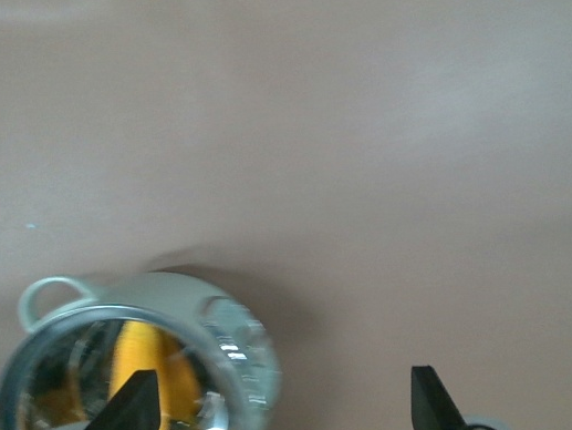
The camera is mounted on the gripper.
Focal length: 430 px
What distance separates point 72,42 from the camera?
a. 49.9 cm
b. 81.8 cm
a. 49.9 cm
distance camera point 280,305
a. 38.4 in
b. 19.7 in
b. 19.7 in
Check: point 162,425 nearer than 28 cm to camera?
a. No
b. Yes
a. No
